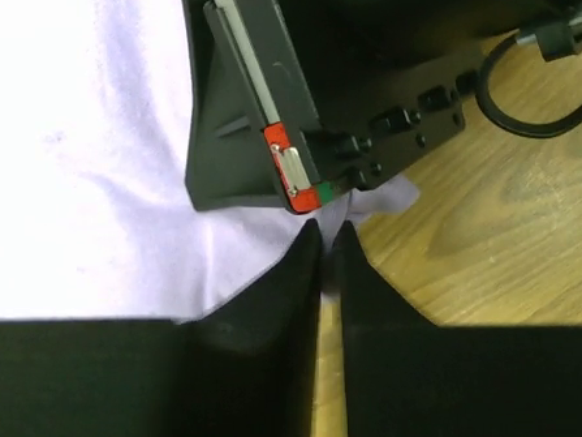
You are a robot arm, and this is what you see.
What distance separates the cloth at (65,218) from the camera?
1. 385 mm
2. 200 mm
2
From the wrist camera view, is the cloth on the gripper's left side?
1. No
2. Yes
2
